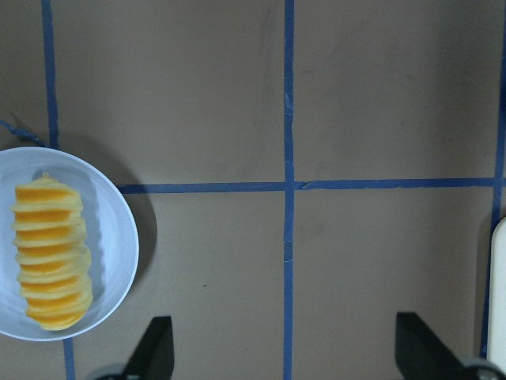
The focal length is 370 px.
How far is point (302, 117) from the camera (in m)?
0.391
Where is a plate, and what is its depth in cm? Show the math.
Position in the image: (113, 237)
Edges: (69, 154), (69, 337)
Size in the image = 337 − 154 = 183 px
Physical size ≈ 19.2 cm
Depth = focal length × physical size ÷ size in the image = 370 × 19.2 ÷ 183 = 38.8 cm
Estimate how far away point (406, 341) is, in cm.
13.5
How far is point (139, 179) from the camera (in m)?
0.390
